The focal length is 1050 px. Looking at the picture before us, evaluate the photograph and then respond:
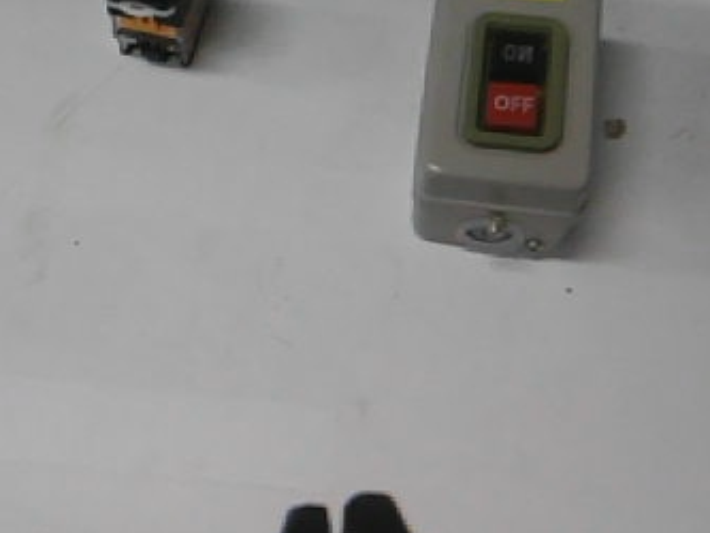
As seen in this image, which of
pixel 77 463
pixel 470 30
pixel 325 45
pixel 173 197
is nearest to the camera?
pixel 77 463

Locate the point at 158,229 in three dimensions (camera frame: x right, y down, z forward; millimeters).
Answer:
(-74, -14, 392)

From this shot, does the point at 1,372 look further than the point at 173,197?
No

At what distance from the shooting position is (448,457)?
359 millimetres

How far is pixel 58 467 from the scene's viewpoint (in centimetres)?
35.0

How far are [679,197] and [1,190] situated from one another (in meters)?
0.259

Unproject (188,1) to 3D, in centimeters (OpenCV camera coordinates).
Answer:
(-6.4, -10.2, 40.6)

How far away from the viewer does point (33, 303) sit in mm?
376

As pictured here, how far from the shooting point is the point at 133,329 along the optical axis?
37.4 centimetres

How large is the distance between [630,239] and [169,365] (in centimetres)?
17.8

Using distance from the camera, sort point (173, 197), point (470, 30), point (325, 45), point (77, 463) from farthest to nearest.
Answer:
point (325, 45), point (173, 197), point (470, 30), point (77, 463)

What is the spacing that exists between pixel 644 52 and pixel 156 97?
20.0 centimetres

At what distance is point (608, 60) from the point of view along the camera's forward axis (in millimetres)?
436

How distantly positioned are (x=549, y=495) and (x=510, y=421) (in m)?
0.028

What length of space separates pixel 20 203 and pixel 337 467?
15.6 cm

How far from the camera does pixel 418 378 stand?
0.371 metres

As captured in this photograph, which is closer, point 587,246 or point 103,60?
point 587,246

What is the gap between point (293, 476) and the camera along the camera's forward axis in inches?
13.92

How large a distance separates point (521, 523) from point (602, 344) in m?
0.073

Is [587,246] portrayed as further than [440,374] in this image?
Yes

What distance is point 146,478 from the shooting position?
350mm

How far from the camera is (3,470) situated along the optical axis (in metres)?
0.349

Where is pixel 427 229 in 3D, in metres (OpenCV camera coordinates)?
(0.026, -0.014, 0.384)
